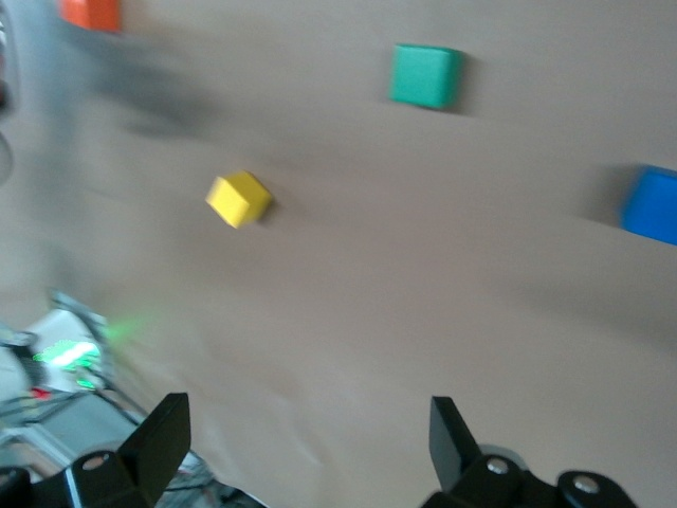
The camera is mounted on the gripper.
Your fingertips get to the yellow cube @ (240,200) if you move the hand 11 centimeters left, 9 centimeters up and 37 centimeters forward.
